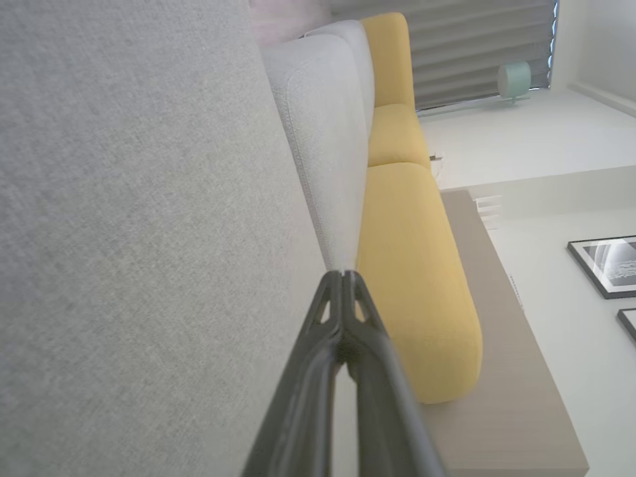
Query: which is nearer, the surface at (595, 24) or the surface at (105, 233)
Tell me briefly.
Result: The surface at (105, 233), it seems.
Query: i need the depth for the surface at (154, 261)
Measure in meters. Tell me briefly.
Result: Its depth is about 0.172 meters.
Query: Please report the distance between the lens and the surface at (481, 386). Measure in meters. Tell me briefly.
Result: Its depth is about 0.916 meters.
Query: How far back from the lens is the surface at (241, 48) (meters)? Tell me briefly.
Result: It's about 0.313 meters away.
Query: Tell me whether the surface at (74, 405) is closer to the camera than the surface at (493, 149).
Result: Yep
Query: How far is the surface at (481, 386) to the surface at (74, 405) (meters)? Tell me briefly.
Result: My estimate is 1.054 meters.
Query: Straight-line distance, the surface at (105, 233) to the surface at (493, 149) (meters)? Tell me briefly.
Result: About 2.587 meters apart.
